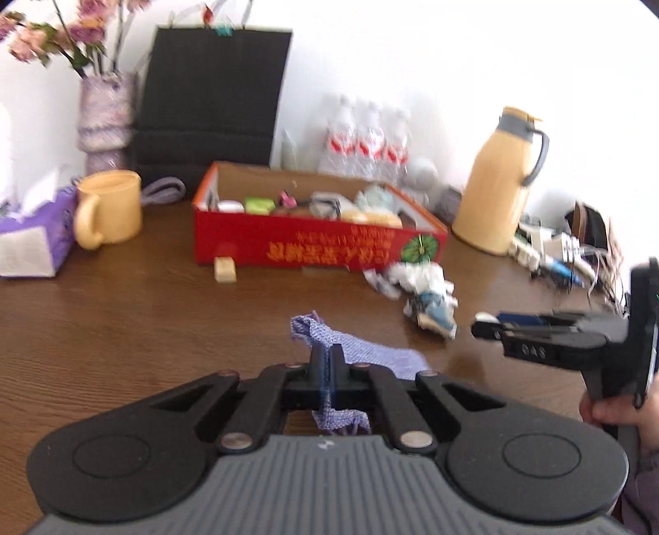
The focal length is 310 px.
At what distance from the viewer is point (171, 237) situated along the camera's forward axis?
1.289 feet

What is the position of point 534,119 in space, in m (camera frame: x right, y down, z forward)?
(0.417, -0.315, 0.458)

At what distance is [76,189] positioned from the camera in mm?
310

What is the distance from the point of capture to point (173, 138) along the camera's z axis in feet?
1.51

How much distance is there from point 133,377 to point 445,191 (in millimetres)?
774

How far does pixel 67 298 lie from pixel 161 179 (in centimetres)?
32.3

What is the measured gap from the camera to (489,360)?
299mm

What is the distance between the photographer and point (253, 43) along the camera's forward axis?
0.40 m

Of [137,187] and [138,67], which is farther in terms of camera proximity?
[138,67]

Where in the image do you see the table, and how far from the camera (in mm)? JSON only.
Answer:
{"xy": [144, 329], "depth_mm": 243}

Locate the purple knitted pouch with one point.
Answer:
[362,354]

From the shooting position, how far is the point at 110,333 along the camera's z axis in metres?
0.23

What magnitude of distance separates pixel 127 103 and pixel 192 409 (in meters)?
0.60

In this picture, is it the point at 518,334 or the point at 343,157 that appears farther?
the point at 343,157

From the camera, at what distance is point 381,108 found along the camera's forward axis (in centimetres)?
59.2

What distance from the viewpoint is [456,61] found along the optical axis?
0.56 m

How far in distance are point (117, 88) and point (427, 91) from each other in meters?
0.66

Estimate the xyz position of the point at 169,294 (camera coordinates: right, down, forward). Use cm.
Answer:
(-16.6, 2.0, 29.3)
